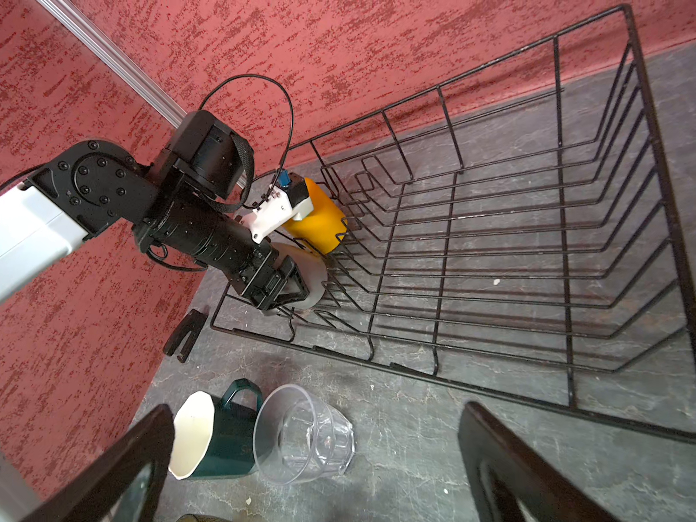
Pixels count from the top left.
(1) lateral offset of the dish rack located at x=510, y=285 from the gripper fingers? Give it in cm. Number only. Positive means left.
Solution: -21.3
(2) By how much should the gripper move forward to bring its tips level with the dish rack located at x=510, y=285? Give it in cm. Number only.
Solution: 21.0
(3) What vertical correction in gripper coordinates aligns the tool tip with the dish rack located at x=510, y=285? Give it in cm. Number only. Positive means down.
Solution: 8.1
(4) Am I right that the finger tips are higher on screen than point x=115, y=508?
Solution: yes
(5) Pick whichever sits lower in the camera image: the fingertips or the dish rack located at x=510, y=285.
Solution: the fingertips
